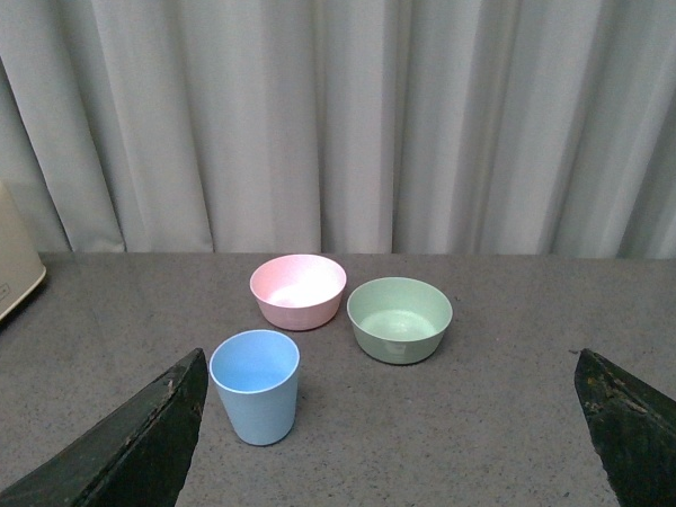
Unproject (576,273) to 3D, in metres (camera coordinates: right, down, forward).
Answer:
(0.357, 0.030, 0.662)

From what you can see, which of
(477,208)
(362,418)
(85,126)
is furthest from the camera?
(477,208)

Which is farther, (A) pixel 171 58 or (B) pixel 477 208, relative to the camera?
(B) pixel 477 208

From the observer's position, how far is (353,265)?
68.6 cm

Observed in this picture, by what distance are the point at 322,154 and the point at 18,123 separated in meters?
0.42

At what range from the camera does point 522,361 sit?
49.7cm

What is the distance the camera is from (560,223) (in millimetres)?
734

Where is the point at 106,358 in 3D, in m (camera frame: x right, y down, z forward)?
(-0.263, 0.120, 0.510)

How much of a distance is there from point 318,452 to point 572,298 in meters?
0.41

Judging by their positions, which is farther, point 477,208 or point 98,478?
point 477,208

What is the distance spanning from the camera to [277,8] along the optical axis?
0.54 meters

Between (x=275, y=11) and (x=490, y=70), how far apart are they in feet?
0.97

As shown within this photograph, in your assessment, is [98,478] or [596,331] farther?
[596,331]

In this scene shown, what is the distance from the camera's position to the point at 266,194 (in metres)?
0.67

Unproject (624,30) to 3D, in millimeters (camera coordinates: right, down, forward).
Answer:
(376, -292, 581)

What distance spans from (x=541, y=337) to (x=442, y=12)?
0.43 meters

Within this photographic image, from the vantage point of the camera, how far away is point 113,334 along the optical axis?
0.55m

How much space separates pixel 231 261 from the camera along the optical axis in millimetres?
695

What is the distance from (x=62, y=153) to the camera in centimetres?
62.1

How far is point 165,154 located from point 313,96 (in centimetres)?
22.2

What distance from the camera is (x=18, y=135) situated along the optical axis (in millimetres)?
623

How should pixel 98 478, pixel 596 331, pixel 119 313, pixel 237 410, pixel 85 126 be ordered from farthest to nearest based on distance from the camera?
pixel 85 126 > pixel 119 313 > pixel 596 331 > pixel 237 410 > pixel 98 478

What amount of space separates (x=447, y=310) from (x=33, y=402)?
0.45m
